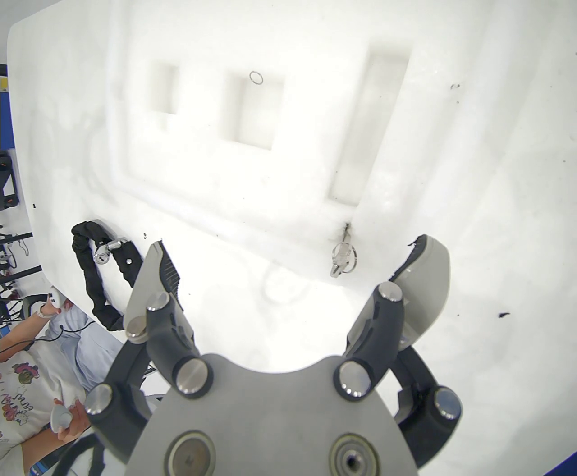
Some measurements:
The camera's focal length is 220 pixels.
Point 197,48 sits 0.160 metres from the camera.
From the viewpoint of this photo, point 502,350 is 0.155 metres away.
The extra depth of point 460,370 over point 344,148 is 0.033 metres.
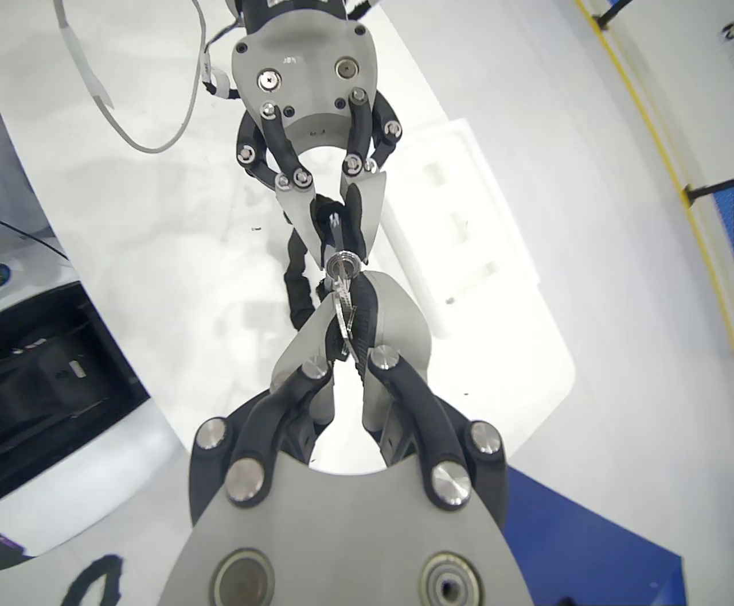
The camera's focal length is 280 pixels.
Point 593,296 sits 1.403 metres from the camera.
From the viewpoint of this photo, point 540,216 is 1.329 metres away.
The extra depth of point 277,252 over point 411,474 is 0.316 metres.
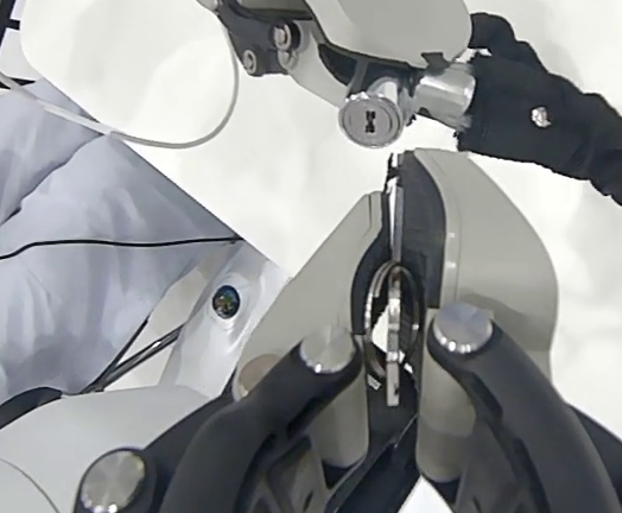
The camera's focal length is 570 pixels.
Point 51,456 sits 0.425 metres from the camera.
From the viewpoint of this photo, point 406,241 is 0.112 metres away.
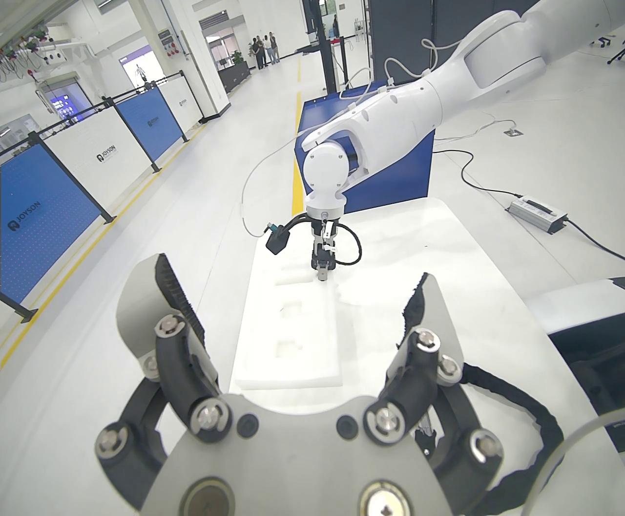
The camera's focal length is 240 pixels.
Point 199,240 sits 2.039 metres from the camera.
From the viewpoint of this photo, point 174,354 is 0.077 metres away.
